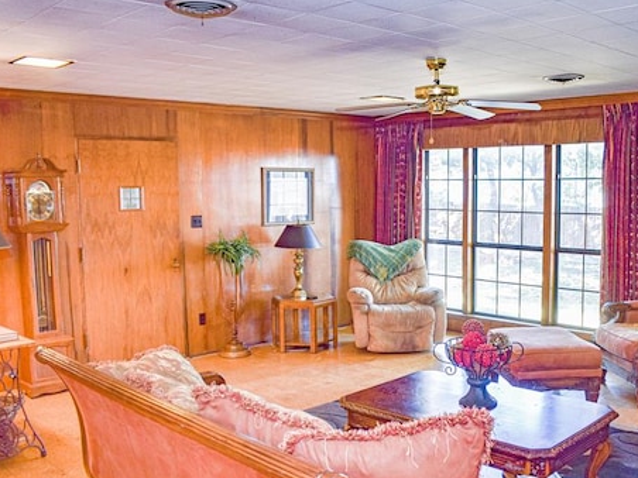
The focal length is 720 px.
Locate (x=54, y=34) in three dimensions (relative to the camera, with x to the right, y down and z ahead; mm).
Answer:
(-1331, -1032, 3778)

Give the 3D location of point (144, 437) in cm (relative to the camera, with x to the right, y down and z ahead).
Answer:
(-67, 76, 279)

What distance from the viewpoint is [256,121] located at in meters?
7.39

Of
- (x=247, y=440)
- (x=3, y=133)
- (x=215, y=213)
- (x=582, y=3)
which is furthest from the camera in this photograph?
(x=215, y=213)

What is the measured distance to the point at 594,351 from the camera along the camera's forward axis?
4.87 meters

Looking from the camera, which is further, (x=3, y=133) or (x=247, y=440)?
(x=3, y=133)

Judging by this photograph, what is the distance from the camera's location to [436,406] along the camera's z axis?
3762 mm

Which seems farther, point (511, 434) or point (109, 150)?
point (109, 150)

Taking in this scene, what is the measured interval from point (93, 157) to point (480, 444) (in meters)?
4.94

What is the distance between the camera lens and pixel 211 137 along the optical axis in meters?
7.07

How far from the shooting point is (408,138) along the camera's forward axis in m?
8.04

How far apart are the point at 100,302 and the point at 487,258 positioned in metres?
3.93

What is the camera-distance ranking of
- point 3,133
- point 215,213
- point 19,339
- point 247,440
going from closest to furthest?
point 247,440
point 19,339
point 3,133
point 215,213

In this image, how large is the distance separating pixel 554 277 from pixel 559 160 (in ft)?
3.80

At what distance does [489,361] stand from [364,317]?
351cm

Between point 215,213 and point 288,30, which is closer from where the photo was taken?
point 288,30

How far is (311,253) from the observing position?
26.0ft

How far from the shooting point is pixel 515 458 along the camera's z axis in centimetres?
312

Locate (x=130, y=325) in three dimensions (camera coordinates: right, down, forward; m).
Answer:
(-1.68, 0.78, 6.58)

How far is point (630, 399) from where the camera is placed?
209 inches

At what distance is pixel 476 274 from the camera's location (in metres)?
7.76

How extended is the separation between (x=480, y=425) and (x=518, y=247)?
17.7 feet

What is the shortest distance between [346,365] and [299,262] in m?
1.26
